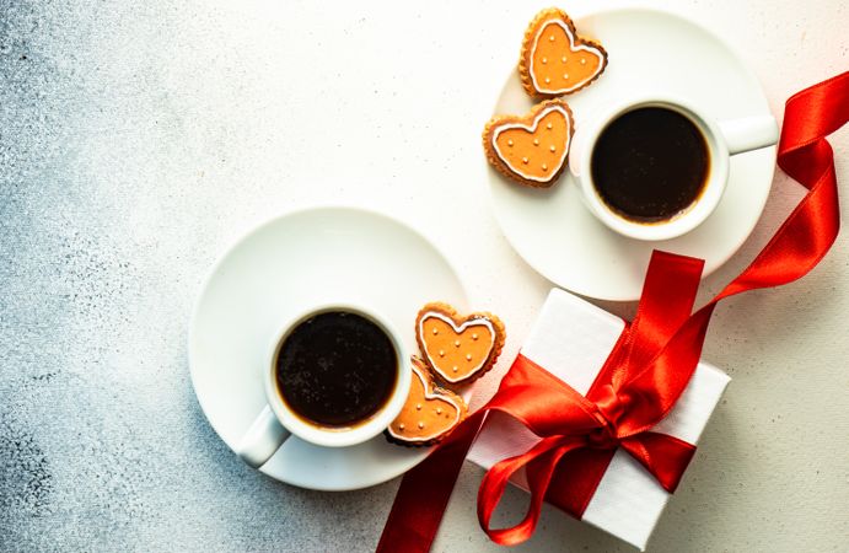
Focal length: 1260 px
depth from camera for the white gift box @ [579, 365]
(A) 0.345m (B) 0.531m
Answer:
(B) 0.531m
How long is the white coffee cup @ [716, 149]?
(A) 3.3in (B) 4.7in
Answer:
(A) 3.3in
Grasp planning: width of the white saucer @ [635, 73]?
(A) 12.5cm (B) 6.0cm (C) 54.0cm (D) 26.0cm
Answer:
(A) 12.5cm
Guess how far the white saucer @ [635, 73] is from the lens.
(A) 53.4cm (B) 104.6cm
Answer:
(A) 53.4cm
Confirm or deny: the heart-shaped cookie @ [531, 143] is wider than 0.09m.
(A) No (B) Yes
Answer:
(A) No
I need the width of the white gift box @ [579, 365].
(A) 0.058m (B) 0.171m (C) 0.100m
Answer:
(C) 0.100m
